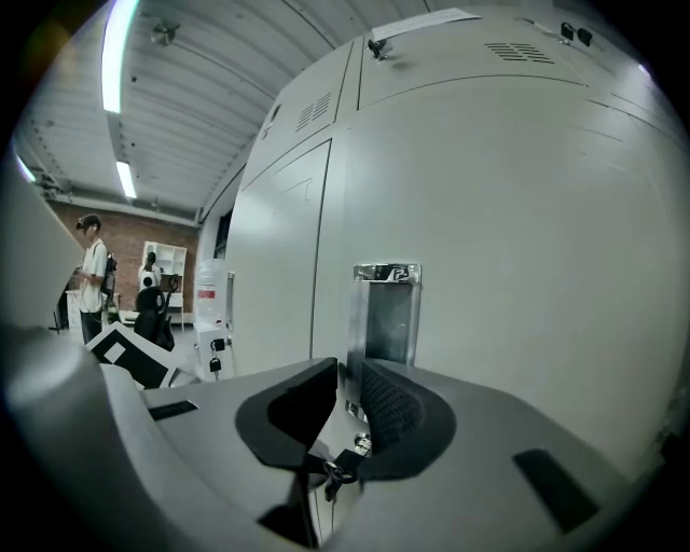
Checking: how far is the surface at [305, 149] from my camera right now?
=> Estimated at 0.182 metres.
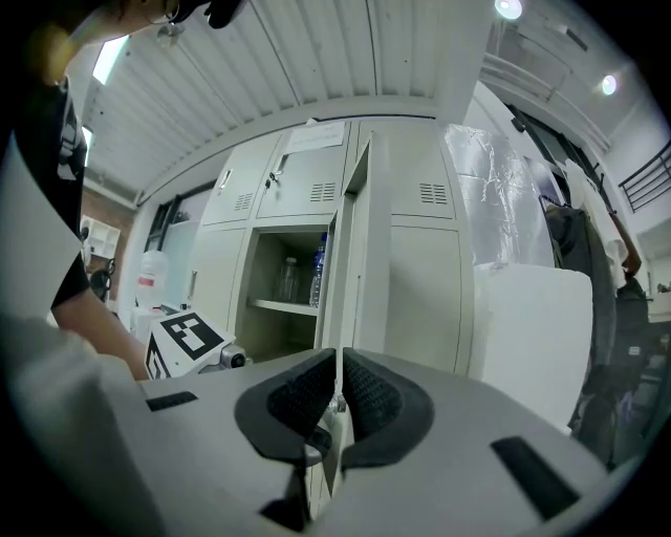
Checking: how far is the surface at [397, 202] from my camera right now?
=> Estimated at 0.368 metres.
